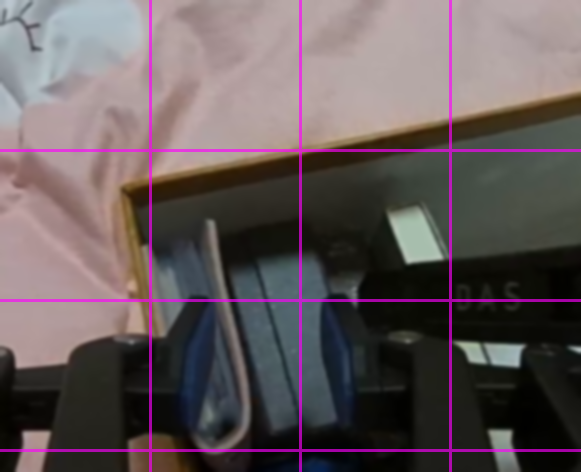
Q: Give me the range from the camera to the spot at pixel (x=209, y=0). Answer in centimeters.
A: 33.2 centimeters.
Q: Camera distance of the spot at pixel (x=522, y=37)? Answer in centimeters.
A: 36.4 centimeters.
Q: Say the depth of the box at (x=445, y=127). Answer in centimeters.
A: 20.8 centimeters.
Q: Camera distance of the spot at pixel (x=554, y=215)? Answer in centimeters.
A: 30.3 centimeters.
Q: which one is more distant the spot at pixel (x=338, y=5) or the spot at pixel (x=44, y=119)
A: The spot at pixel (x=338, y=5).
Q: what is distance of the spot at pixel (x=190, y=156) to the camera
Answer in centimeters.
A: 30.1 centimeters.
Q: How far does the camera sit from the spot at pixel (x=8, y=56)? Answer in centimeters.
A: 31.5 centimeters.
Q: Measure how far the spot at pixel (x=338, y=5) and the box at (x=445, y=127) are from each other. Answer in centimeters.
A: 16.0 centimeters.
